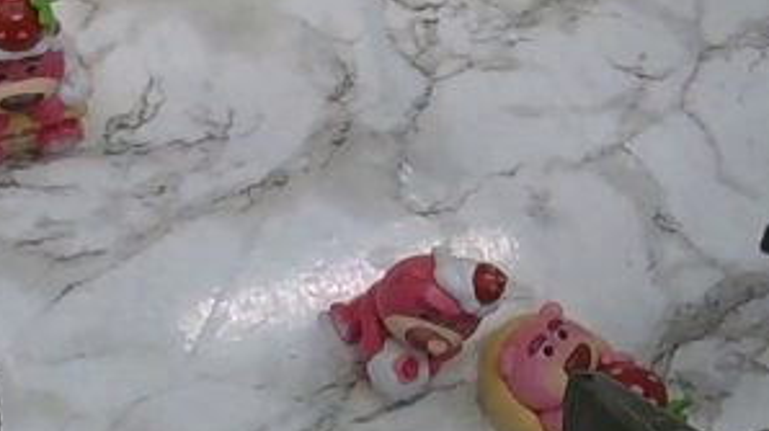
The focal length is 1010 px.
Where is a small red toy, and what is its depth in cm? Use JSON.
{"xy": [411, 321], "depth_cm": 33.8}
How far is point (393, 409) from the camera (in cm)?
37.6
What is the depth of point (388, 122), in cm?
40.6
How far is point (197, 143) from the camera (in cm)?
37.9
